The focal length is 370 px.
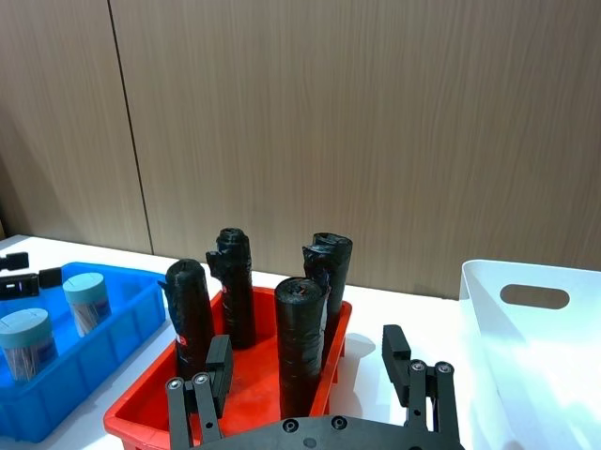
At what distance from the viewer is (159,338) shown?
515 millimetres

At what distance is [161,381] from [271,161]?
0.371 m

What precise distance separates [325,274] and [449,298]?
11.55 inches

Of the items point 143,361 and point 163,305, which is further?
point 163,305

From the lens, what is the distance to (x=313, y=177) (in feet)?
1.970

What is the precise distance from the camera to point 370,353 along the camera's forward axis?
1.589ft

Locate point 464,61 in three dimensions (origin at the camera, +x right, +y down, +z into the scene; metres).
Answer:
(0.215, -0.214, 0.477)

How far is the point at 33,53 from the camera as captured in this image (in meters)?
0.681

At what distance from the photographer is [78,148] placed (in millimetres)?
729

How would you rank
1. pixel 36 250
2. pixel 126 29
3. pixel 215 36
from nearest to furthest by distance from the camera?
pixel 215 36
pixel 126 29
pixel 36 250

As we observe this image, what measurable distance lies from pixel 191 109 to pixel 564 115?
548mm

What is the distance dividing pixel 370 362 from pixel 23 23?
0.824 meters

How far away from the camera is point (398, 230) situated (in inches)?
23.07

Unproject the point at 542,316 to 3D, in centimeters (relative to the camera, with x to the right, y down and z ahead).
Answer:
(31.3, 11.7, 47.1)

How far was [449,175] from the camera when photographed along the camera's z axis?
533 millimetres

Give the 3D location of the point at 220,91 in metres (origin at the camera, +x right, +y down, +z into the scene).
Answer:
(-0.128, -0.218, 0.600)

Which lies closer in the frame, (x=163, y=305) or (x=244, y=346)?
(x=244, y=346)

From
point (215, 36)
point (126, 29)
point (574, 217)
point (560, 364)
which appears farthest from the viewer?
point (126, 29)

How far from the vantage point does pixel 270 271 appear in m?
0.692

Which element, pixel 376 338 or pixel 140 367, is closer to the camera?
pixel 140 367

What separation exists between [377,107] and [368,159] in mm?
77

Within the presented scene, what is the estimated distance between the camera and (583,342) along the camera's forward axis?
458 mm

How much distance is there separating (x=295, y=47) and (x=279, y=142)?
14.2 centimetres
